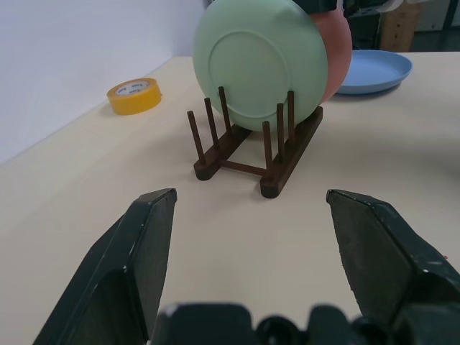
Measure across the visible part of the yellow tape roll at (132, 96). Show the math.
Actual size ≈ 10.2 cm
Opposite edges: (110, 104), (159, 88)
Size in the image = √((159 - 110)² + (104 - 88)²) = 52 px
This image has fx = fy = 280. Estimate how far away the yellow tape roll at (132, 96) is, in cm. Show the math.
Distance = focal length · actual size / size in the image = 280 · 10.2 / 52 = 54.9 cm
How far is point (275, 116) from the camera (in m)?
0.354
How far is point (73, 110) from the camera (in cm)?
58.8
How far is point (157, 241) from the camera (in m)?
0.078
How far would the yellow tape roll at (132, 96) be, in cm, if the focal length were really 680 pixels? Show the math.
Distance = focal length · actual size / size in the image = 680 · 10.2 / 52 = 133.4 cm
